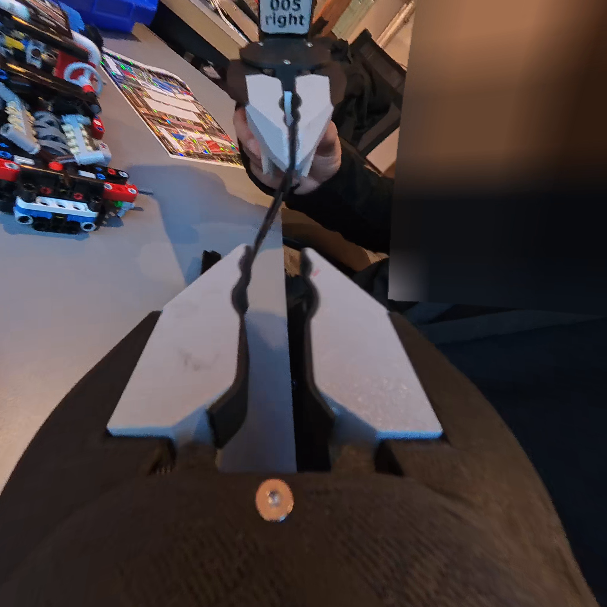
How far back from the lens is the part-built lego model at (35, 131)? Roughly is fine. Use a full sentence.
Answer:
The camera sees the part-built lego model at (35, 131) at a depth of 17 cm.
Distance between the thin grey strip at (269, 213) and the grey table at (2, 290) please
Roughly is fine. Use a full sentence.
Answer:
Between the thin grey strip at (269, 213) and the grey table at (2, 290), the distance is 14 cm.
If I'm looking through this camera, how far away is the printed sheet at (177, 115)? Roughly is fine. Use a full sentence.
Answer:
From the lens, the printed sheet at (177, 115) is about 38 cm away.
What's the z-distance of the surface at (283, 510) from the camera? Roughly is fine. Use a full sentence.
Answer:
Along the camera's viewing axis, the surface at (283, 510) is 5 cm out.
Which is further into the scene, the thin grey strip at (269, 213) or the surface at (546, 412)? Use a full sentence.
Answer:
For the thin grey strip at (269, 213) versus the surface at (546, 412), the deeper object is the surface at (546, 412).
Please compare the grey table at (2, 290) and the surface at (469, 391) and say which is nearer to the camera. Use a full sentence.
Answer:
Of the grey table at (2, 290) and the surface at (469, 391), the one in front from the camera's view is the surface at (469, 391).
How far does the camera sit from the surface at (205, 297)? Roughly is fine. Use a full sentence.
Answer:
The surface at (205, 297) sits 10 cm from the camera.
